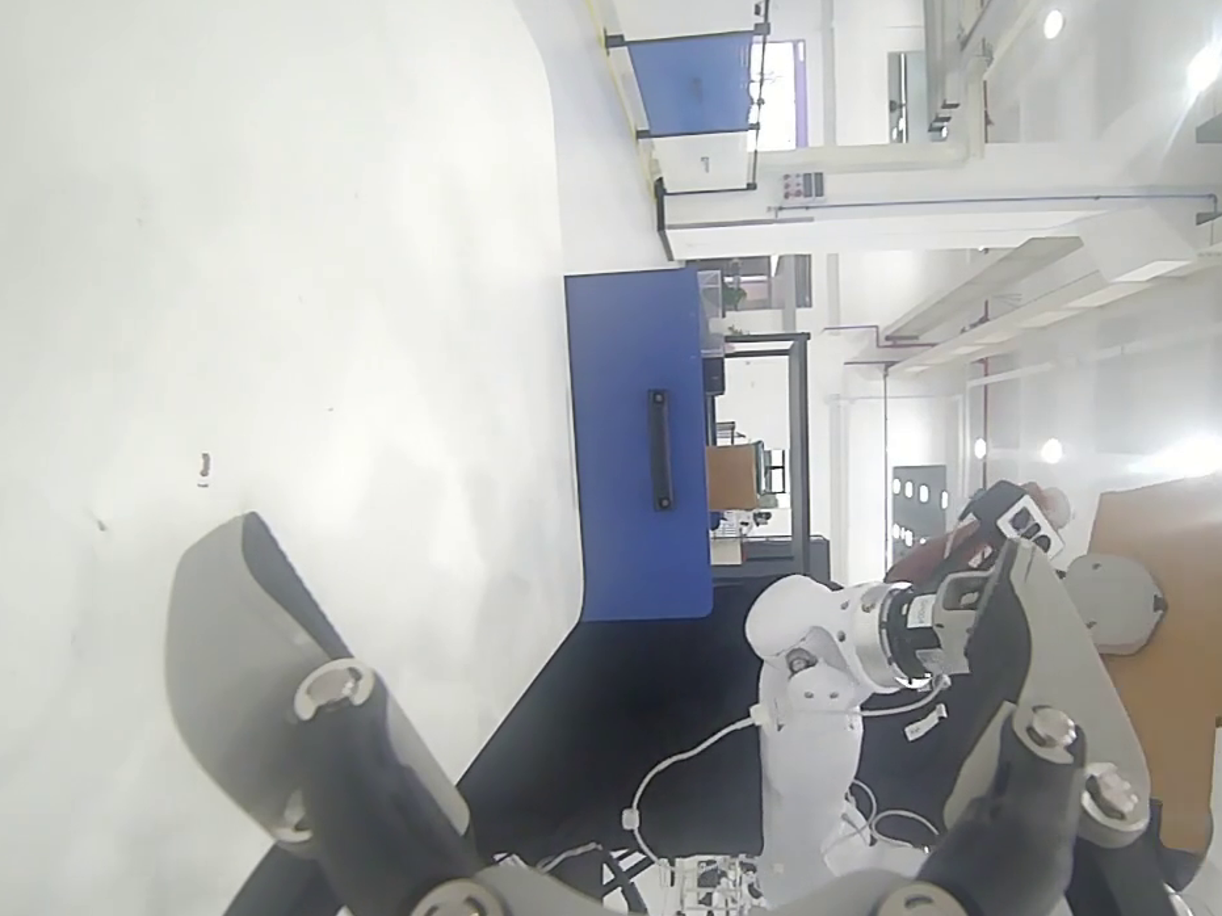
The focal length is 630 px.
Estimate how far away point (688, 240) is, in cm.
643.2
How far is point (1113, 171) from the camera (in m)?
5.34
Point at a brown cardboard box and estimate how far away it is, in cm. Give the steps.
Location: (730, 469)
Edges: (731, 445), (733, 508)
Apparent span = sqrt((733 - 731)^2 + (508 - 445)^2) = 63 px
Real span: about 8.1 cm
Depth = focal length * real span / apparent span = 630 * 8.1 / 63 = 81.0 cm
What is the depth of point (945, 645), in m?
0.39
